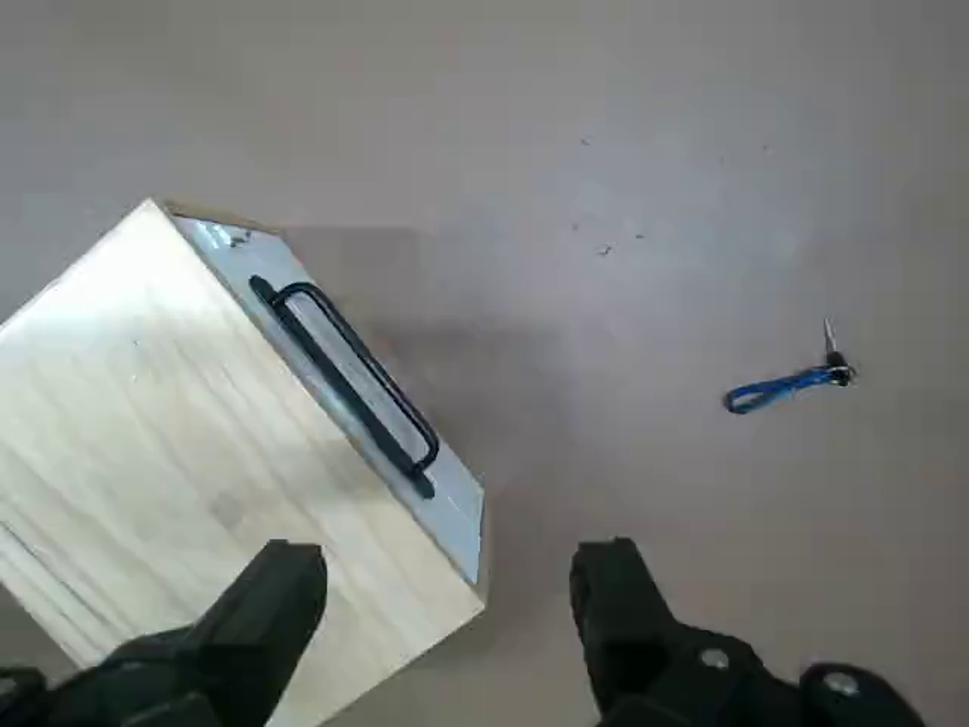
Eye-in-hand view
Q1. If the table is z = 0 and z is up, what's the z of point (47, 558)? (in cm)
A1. 20.6 cm

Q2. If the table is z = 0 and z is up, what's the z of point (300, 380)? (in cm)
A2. 20.3 cm

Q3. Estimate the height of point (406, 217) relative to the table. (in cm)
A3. 0.0 cm

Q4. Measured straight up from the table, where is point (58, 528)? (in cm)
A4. 20.6 cm

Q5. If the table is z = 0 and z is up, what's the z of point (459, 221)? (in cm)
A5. 0.0 cm

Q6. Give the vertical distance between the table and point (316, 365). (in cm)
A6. 16.7 cm

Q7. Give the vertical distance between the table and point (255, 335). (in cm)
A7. 20.5 cm

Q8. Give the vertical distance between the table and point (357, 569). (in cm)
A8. 20.7 cm

